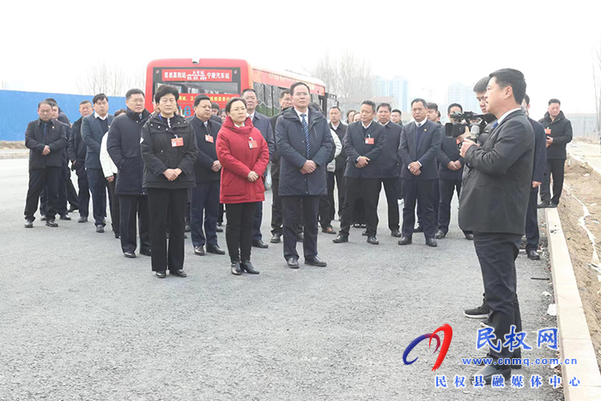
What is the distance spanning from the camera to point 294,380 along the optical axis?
4.20m

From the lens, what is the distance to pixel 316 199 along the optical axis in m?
7.95

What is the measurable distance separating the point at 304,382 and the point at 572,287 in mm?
3131

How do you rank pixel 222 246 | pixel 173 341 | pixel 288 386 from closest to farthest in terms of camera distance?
pixel 288 386 < pixel 173 341 < pixel 222 246

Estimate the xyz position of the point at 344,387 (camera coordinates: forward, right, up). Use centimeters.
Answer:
(410, 27, -113)

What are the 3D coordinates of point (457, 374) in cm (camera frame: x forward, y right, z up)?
(435, 101, -112)

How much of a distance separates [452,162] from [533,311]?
4.40 meters

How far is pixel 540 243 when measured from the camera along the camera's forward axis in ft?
30.0

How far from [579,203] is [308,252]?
34.2 feet

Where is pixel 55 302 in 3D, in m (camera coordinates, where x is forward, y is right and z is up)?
(5.99, -2.17, -0.90)

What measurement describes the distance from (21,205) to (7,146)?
73.9 feet

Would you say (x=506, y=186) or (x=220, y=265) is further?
(x=220, y=265)

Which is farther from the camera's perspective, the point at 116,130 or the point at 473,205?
the point at 116,130

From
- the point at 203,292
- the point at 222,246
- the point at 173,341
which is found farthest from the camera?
the point at 222,246

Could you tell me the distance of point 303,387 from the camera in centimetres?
410

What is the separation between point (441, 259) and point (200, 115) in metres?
3.50

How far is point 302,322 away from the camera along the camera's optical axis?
5453 mm

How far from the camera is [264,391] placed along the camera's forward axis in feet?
13.2

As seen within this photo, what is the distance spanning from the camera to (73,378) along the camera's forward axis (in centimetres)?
418

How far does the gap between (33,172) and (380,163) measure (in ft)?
17.8

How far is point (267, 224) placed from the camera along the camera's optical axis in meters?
11.0

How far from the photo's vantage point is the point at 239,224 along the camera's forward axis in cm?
736

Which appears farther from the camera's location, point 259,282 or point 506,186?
point 259,282
